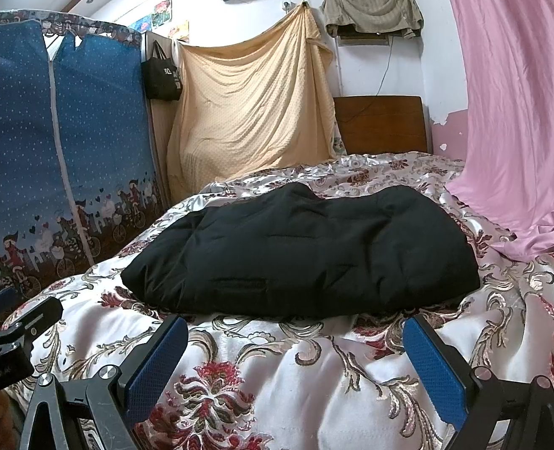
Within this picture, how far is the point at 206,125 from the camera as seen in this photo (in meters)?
1.663

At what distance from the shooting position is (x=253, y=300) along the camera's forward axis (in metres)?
0.310

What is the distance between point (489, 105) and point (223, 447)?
45.40 inches

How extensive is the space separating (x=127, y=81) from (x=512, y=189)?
6.216 feet

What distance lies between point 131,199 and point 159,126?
0.664m

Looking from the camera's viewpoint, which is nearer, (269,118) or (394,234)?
(394,234)

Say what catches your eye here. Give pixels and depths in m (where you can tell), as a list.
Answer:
- floral satin bedspread (312, 388): 0.157 m
- blue fabric wardrobe (38, 148)
- pink curtain (544, 106)
- black padded garment (308, 253): 0.310 m

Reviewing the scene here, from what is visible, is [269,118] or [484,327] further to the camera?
[269,118]

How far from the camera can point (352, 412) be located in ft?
0.434

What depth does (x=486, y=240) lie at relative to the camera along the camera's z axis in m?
0.415

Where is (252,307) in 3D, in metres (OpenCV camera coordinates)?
(-0.031, 0.104, 0.314)

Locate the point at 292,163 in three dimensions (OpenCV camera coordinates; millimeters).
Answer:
(100, -399, 1660)

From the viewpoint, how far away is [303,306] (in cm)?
29.8

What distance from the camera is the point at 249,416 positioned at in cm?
14.5

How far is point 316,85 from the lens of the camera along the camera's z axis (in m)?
1.792

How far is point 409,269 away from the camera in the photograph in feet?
0.903

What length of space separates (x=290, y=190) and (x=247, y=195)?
23.36 inches

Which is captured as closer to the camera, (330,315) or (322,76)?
(330,315)
